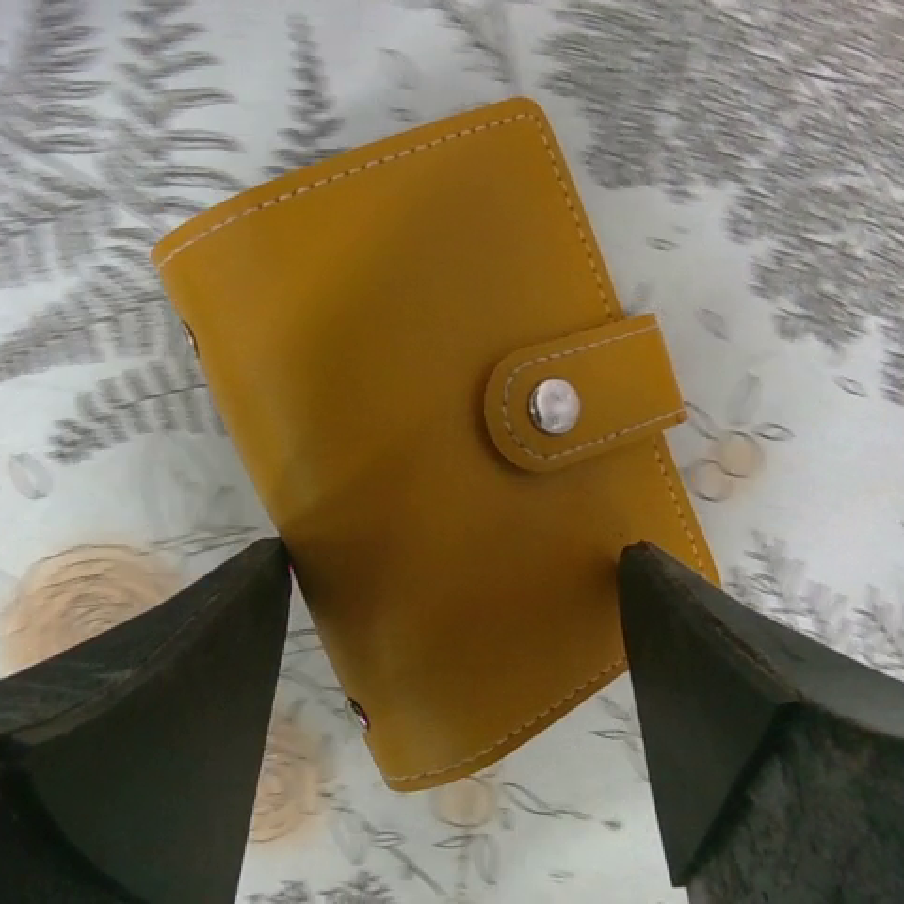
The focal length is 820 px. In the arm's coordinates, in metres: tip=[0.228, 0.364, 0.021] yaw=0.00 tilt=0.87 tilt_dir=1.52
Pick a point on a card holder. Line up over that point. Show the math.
Card holder: at (424, 434)
Spot straight below the gripper: (453, 561)
Gap right in the image ≈ -0.005 m
Gap up in the image ≈ 0.023 m
Image right, in the arm's axes = (cos(yaw), sin(yaw)) = (cos(0.00), sin(0.00)) = (1.000, 0.000)
Image up, in the arm's axes = (-sin(yaw), cos(yaw)) = (0.000, 1.000)
Move = gap right × image right + gap up × image up = -0.005 × (1.000, 0.000) + 0.023 × (0.000, 1.000) = (-0.005, 0.023) m
New position = tip + move = (0.228, 0.364) + (-0.005, 0.023) = (0.223, 0.387) m
Distance to move = √((-0.005)² + 0.023²) = 0.024 m
Lined up before the move (within 0.02 m)? 0.024 ≥ 0.02, so no
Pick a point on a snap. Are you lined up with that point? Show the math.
Snap: at (554, 405)
Spot straight below the gripper: (453, 561)
Gap right in the image ≈ 0.017 m
Gap up in the image ≈ 0.027 m
Image right, in the arm's axes = (cos(yaw), sin(yaw)) = (cos(0.00), sin(0.00)) = (1.000, 0.000)
Image up, in the arm's axes = (-sin(yaw), cos(yaw)) = (0.000, 1.000)
Move = gap right × image right + gap up × image up = 0.017 × (1.000, 0.000) + 0.027 × (0.000, 1.000) = (0.017, 0.027) m
New position = tip + move = (0.228, 0.364) + (0.017, 0.027) = (0.245, 0.391) m
Distance to move = √(0.017² + 0.027²) = 0.032 m
Lined up (within 0.02 m)? 0.032 ≥ 0.02, so no
